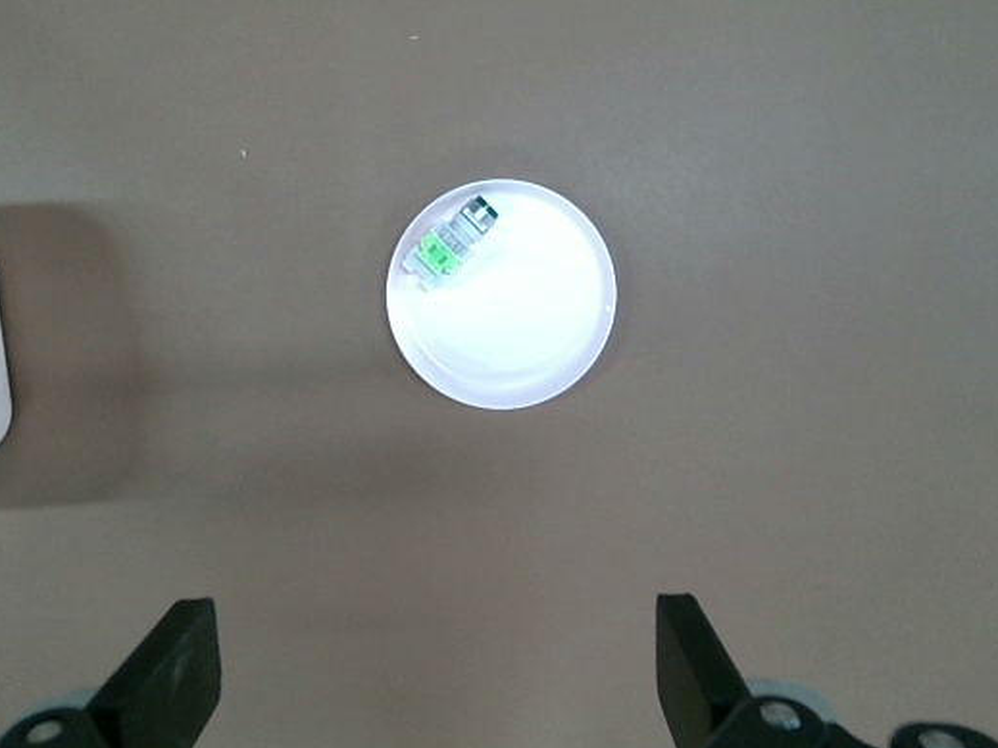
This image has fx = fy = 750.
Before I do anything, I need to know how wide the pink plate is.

18.6cm.

